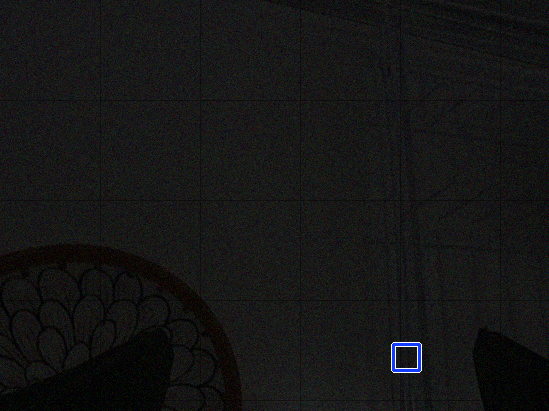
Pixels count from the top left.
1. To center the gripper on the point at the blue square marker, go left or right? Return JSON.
{"estimate": "right"}
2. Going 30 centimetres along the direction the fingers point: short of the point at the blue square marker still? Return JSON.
{"estimate": false}
